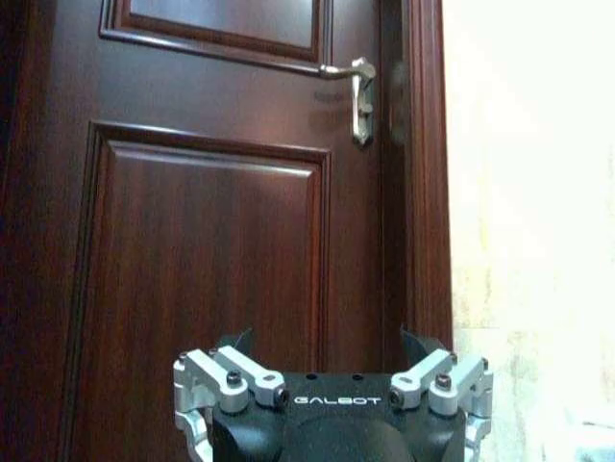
Prompt: What's the range from the camera to point (133,352)?
(A) 951 mm (B) 546 mm
Response: (B) 546 mm

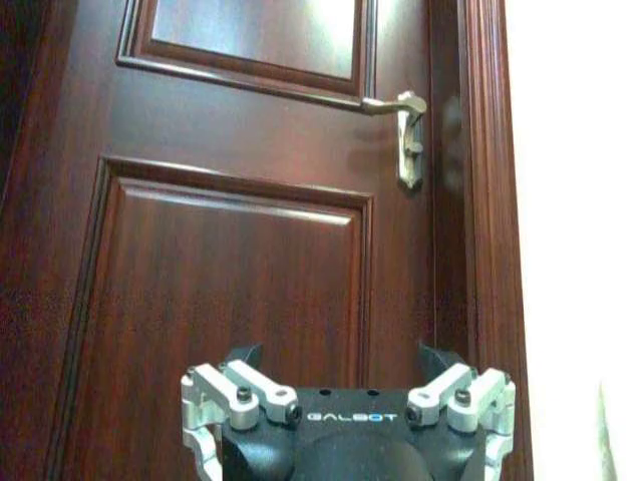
Prompt: What's the range from the camera to point (383,131)?
(A) 72 mm (B) 147 mm (C) 611 mm (D) 300 mm
Response: (C) 611 mm

